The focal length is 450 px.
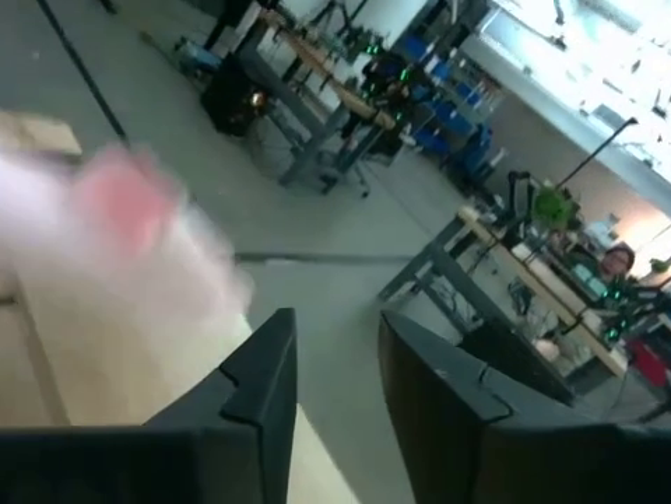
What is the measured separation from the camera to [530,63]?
4.674m

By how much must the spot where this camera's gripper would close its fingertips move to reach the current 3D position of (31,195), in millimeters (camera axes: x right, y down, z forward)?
(-145, -44, 92)

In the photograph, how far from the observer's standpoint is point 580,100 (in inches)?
177.18

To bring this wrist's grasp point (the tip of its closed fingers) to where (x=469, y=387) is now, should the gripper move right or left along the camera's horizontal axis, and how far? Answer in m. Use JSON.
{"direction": "right", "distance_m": 0.017}

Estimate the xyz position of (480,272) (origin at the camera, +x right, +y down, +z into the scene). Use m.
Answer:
(0.929, 0.130, 3.018)

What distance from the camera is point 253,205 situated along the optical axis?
2.967 metres

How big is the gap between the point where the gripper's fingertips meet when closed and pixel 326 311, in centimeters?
255.0

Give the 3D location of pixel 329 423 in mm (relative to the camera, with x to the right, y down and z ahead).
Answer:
(-31, 747, 1995)

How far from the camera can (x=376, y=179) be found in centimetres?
512.0

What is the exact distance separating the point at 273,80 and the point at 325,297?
1.677 meters

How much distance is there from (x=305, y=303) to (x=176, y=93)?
6.760 ft

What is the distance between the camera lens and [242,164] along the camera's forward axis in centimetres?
330.4

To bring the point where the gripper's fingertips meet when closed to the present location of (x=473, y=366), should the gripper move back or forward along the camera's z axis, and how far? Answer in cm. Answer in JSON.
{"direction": "back", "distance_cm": 3.2}

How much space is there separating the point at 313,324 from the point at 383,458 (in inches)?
29.61

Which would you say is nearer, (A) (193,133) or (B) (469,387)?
(B) (469,387)

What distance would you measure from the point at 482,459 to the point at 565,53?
17.397 feet

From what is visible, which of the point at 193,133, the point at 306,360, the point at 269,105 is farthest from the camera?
the point at 269,105

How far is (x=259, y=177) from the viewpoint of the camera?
3.344 m

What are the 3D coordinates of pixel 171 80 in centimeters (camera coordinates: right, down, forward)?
(-133.0, -138.4, 358.0)

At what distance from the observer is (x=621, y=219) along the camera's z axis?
14.415ft

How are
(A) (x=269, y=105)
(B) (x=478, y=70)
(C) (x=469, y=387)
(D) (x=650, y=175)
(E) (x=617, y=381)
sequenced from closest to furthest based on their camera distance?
(C) (x=469, y=387) < (E) (x=617, y=381) < (A) (x=269, y=105) < (D) (x=650, y=175) < (B) (x=478, y=70)

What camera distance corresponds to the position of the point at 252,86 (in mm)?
3326

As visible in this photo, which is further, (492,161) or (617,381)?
(492,161)

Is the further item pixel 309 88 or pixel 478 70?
pixel 478 70

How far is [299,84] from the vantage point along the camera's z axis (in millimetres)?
3541

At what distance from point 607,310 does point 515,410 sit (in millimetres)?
3082

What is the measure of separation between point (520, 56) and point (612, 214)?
1.805m
